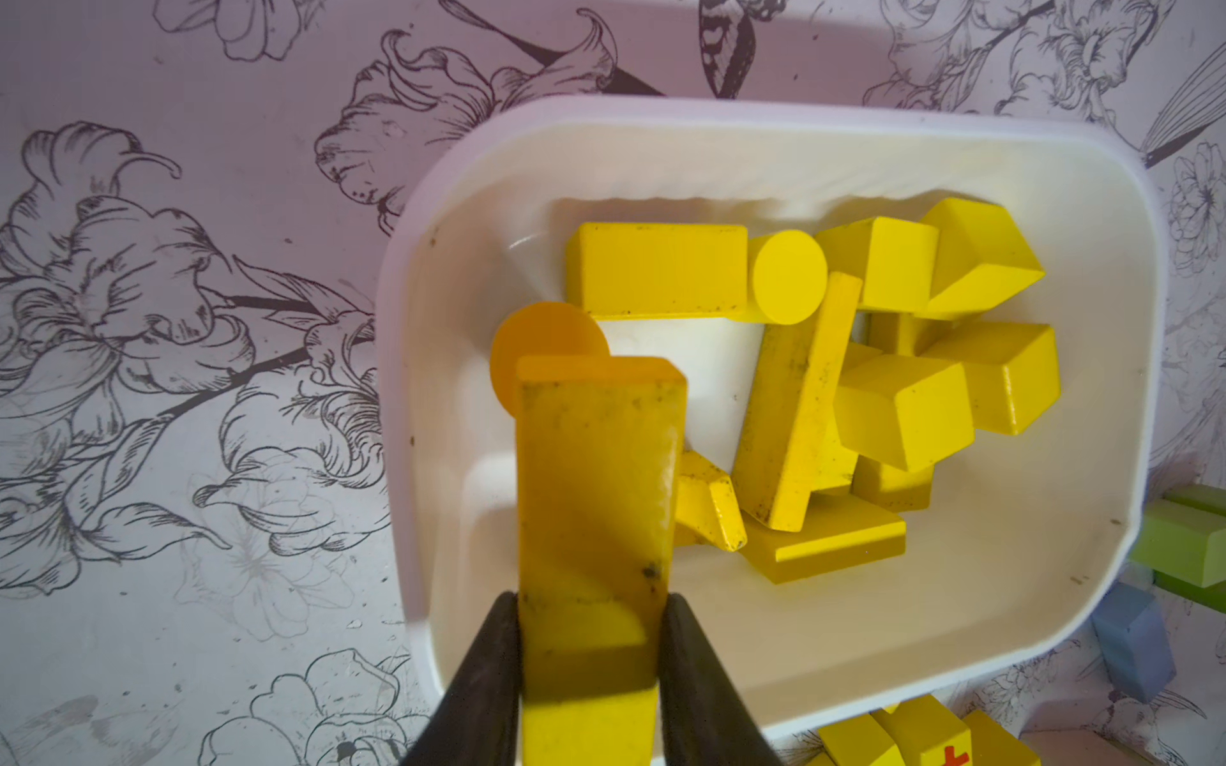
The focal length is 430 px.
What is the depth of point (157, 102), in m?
0.130
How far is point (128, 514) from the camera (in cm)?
14.1
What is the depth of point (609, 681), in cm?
8.5
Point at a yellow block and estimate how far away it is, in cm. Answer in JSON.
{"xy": [602, 410], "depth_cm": 7.2}
